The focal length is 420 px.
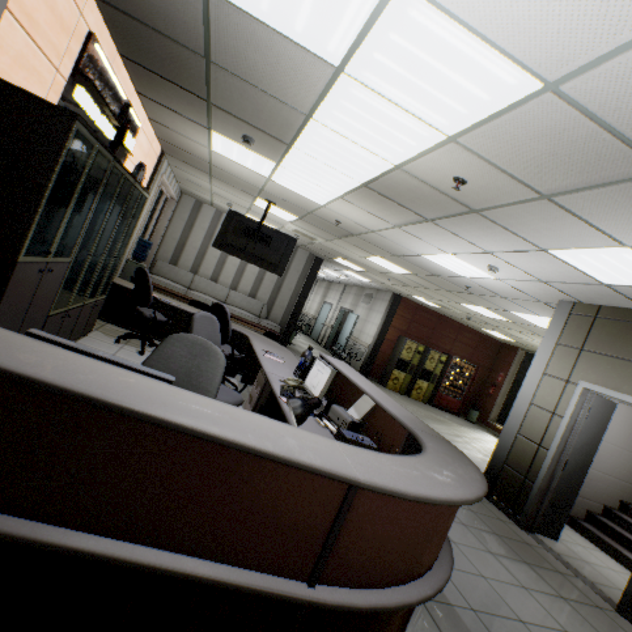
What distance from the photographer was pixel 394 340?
606 inches

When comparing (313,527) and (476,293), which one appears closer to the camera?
(313,527)

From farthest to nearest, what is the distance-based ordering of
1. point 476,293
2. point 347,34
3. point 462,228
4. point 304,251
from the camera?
point 304,251 → point 476,293 → point 462,228 → point 347,34

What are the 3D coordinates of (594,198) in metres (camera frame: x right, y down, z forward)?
(2.15, -0.91, 3.21)

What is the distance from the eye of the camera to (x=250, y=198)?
9153mm

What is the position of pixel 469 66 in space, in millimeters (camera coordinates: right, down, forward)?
(882, -1440, 2396)

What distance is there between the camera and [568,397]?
5.80 metres

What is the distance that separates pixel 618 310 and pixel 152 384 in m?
6.25

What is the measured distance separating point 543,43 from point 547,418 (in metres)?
5.32

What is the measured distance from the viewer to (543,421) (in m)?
6.02

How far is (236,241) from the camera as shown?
8.30 meters

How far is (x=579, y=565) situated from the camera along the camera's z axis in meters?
5.19

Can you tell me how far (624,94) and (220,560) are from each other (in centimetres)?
280

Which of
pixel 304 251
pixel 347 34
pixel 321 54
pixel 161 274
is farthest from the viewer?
pixel 304 251

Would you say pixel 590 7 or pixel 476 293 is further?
pixel 476 293

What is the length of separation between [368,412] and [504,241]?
288cm

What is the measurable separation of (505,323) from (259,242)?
23.5 ft

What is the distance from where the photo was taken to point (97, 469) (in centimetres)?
125

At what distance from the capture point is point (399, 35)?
2.40 metres

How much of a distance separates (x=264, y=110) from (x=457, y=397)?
13541mm

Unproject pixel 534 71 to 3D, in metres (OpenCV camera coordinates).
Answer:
(1.17, -1.31, 2.23)

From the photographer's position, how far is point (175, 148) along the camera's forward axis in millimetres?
7522

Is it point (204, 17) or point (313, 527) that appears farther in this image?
point (204, 17)
